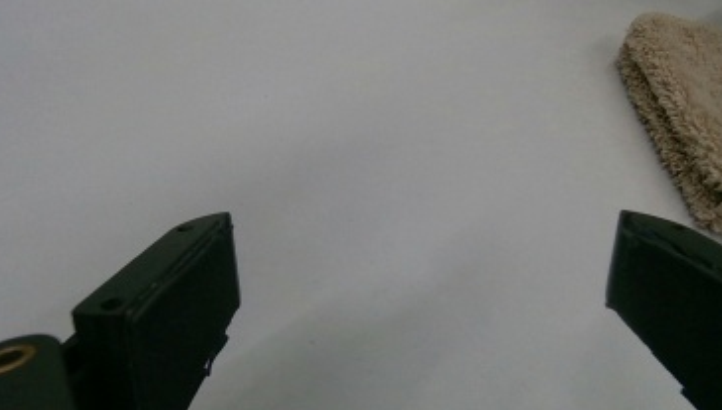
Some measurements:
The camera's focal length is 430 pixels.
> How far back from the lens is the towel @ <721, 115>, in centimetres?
17.7 cm
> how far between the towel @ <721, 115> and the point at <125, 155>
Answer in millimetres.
248 mm
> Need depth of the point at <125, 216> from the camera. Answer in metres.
0.154 m
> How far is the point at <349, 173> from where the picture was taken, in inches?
6.7 in
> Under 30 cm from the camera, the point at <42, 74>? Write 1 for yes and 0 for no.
1
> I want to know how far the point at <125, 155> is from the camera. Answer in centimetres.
17.2 cm
